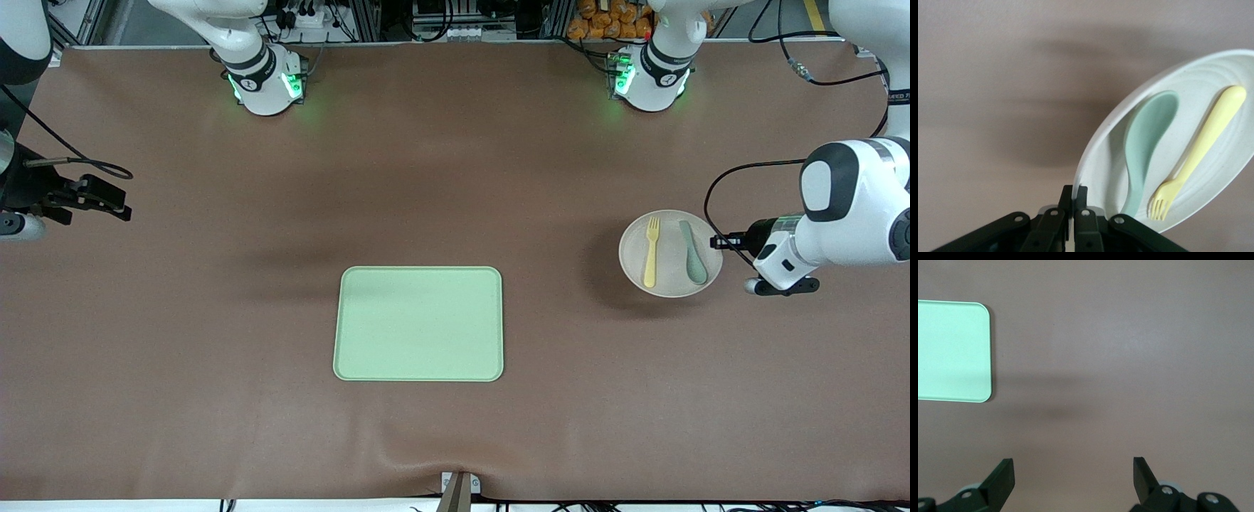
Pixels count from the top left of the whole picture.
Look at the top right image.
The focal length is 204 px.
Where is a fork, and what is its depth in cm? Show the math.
Location: (1199, 152)
Edges: (1150, 219), (1240, 86)
Size in pixels = sqrt((1240 - 1150)^2 + (219 - 86)^2) = 161 px
Actual size: about 15.1 cm
Distance = focal length * actual size / size in pixels = 204 * 15.1 / 161 = 19.1 cm
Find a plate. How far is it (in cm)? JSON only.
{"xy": [1191, 94], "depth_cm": 14.9}
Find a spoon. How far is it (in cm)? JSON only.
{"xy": [1143, 141], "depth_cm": 14.5}
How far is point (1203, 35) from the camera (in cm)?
27.7
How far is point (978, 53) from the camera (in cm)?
25.1
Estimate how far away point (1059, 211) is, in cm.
11.9
